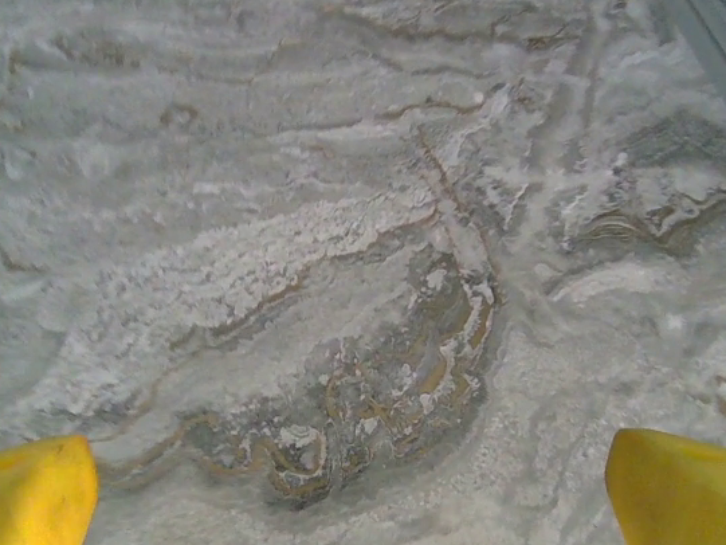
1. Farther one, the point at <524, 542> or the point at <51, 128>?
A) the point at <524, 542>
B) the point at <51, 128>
B) the point at <51, 128>
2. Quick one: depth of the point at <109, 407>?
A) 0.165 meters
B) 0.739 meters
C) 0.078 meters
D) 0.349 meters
A) 0.165 meters
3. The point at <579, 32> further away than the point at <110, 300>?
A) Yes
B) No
A) Yes
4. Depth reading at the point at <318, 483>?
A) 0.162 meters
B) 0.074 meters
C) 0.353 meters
A) 0.162 meters
